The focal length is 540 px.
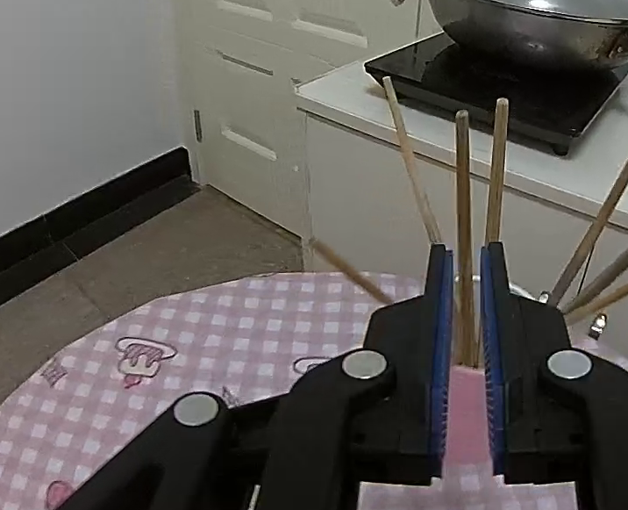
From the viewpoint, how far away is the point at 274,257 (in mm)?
1639

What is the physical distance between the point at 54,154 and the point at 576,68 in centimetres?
149.6

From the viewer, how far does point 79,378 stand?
41.2 centimetres

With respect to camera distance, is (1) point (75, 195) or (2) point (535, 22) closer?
(2) point (535, 22)

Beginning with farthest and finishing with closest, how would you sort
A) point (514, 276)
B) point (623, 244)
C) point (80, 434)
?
point (514, 276) > point (623, 244) > point (80, 434)

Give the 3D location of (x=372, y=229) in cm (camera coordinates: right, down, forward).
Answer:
(7.4, -3.3, 69.1)

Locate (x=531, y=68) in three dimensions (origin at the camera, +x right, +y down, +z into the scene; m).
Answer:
(0.259, -0.223, 0.587)

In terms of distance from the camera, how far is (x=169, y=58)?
169.0 centimetres

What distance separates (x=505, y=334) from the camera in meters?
0.09

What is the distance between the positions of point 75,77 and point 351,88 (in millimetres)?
1153

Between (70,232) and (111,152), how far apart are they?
0.30m

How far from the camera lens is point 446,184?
57.8 centimetres

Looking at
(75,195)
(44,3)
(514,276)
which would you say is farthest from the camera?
(75,195)

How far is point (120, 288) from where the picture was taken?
5.009ft

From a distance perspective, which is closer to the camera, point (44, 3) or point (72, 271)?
point (44, 3)

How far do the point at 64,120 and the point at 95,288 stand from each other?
1.628 feet

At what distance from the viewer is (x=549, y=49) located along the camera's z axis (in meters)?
0.54

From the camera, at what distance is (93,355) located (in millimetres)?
432

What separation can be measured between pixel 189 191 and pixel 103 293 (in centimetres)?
55.7

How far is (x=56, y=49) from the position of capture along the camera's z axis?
138.2 centimetres

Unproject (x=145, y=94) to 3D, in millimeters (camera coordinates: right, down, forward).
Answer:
(-578, -488, 1689)

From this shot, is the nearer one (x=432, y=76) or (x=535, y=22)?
(x=535, y=22)
